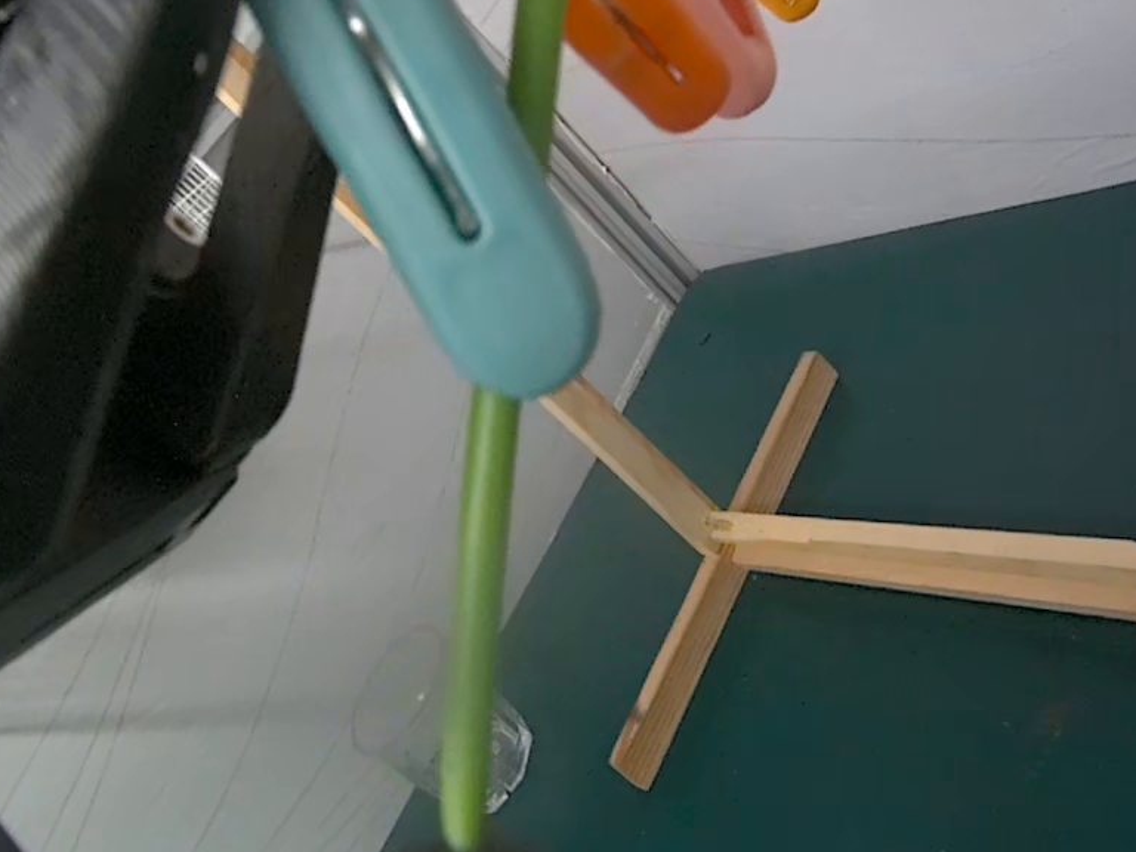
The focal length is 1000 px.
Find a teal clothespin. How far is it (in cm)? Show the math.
Position in the image: (366, 30)
Edges: (311, 117), (472, 36)
Span in pixels = sqrt((472 - 311)^2 + (117 - 36)^2) = 180 px
Real span ≈ 1.5 cm
Distance = focal length * real span / span in pixels = 1000 * 1.5 / 180 = 8.3 cm
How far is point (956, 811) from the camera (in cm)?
41.2
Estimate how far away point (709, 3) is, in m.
0.174
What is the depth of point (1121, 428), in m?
0.473
